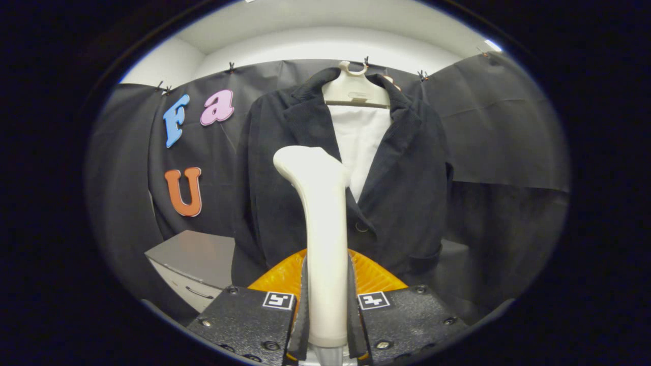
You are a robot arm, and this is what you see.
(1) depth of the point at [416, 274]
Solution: 0.243 m
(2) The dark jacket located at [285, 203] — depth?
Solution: 0.226 m
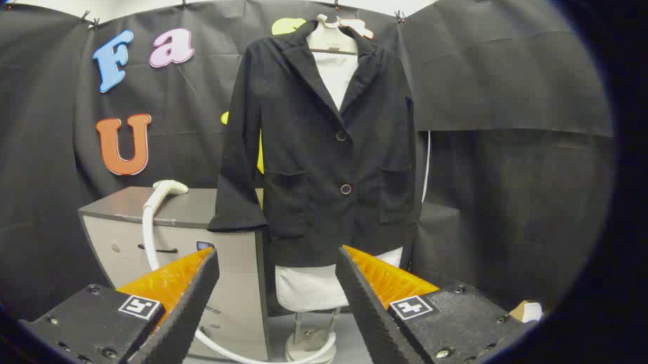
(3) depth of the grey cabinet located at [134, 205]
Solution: 0.446 m
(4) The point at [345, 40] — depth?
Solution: 0.484 m
